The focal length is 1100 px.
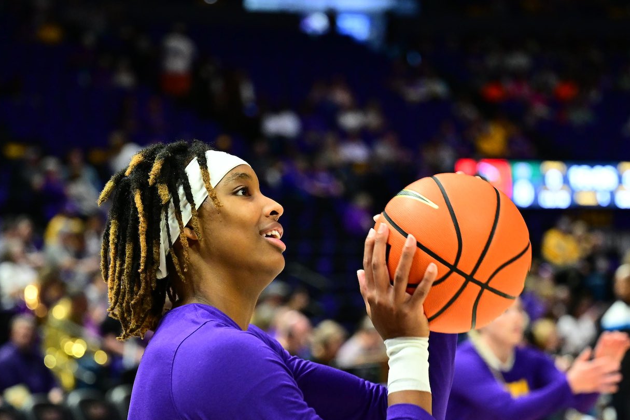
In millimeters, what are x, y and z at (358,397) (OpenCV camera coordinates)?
(80, 344, 1999)

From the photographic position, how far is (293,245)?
14027mm

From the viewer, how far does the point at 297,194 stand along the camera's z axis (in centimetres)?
1516

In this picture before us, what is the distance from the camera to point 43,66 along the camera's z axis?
1554 centimetres

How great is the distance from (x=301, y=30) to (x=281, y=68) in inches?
61.1

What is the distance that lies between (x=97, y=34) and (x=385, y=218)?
1599 cm

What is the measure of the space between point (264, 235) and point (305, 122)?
52.3 feet

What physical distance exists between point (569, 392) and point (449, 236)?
220cm

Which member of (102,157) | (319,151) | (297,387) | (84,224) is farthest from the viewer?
(319,151)

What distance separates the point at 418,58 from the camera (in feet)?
70.0

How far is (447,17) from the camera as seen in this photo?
21806 millimetres

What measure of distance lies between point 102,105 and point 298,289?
182 inches

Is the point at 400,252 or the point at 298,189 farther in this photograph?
the point at 298,189

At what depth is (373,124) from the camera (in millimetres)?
18179

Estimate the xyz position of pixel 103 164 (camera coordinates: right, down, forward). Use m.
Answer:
(-2.65, -0.57, 13.85)

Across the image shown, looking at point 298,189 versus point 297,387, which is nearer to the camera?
point 297,387

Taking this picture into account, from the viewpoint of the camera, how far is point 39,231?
38.4ft

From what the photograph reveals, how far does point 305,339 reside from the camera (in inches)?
351

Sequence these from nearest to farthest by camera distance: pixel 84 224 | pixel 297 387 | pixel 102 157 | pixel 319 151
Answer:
pixel 297 387 < pixel 84 224 < pixel 102 157 < pixel 319 151

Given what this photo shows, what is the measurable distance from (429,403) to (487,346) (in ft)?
10.2

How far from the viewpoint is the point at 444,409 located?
1.91 m

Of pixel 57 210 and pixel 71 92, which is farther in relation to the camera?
pixel 71 92

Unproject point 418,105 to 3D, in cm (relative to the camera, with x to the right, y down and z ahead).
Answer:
(180, -182, 1929)
